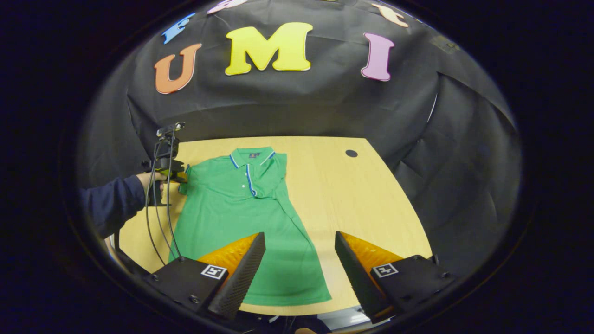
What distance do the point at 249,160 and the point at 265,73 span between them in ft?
1.331

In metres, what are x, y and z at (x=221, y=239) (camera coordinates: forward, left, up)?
(0.295, 0.186, -0.191)

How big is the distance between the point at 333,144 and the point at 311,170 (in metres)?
0.228

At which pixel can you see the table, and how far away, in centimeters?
(362,204), 39.7 centimeters

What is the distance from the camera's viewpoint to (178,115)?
1.703 feet

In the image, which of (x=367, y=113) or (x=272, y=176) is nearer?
(x=272, y=176)

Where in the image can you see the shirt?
[241,208]

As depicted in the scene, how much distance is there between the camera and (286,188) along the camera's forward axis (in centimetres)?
43.8

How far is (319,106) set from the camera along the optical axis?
589 mm

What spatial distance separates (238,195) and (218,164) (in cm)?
19.8

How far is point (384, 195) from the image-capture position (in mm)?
422

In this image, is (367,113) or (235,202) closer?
(235,202)

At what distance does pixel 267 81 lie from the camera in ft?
1.612

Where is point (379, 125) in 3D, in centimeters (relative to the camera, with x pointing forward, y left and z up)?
(64.9, -42.2, 26.7)

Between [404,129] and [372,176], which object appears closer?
[372,176]

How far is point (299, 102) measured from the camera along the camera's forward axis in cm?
57.3

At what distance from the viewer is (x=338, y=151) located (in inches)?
24.14

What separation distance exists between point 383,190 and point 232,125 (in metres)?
0.698

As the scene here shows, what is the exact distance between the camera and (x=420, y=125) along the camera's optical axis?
61.0cm
